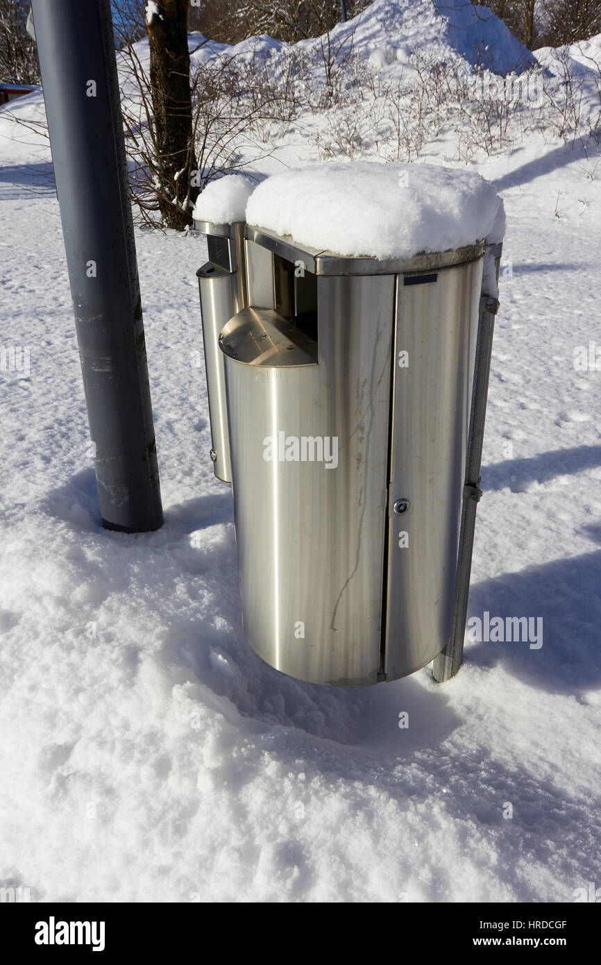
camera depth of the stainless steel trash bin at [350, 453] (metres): 1.49
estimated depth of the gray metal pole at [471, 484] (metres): 1.80
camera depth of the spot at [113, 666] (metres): 1.76
